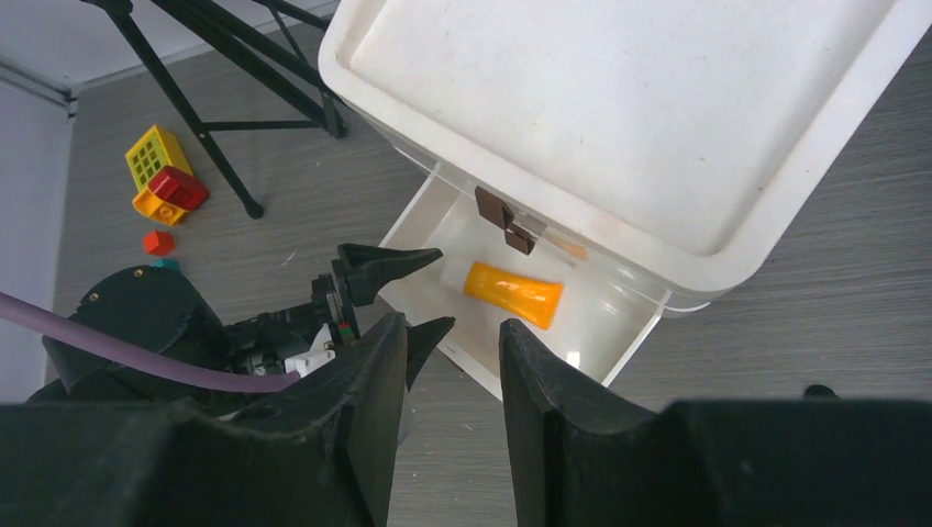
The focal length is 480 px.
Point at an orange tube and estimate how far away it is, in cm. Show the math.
Location: (525, 295)
Endpoints: (467, 275), (557, 308)
Size in the image = sqrt((557 - 467)**2 + (308 - 275)**2) = 96 px
Physical size ~ 9.3 cm
Depth = focal length * physical size / size in the image = 480 * 9.3 / 96 = 46.5 cm
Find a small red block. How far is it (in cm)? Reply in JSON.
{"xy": [176, 186], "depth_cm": 59.6}
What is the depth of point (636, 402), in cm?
43.2
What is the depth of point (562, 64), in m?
0.250
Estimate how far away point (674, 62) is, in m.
0.232
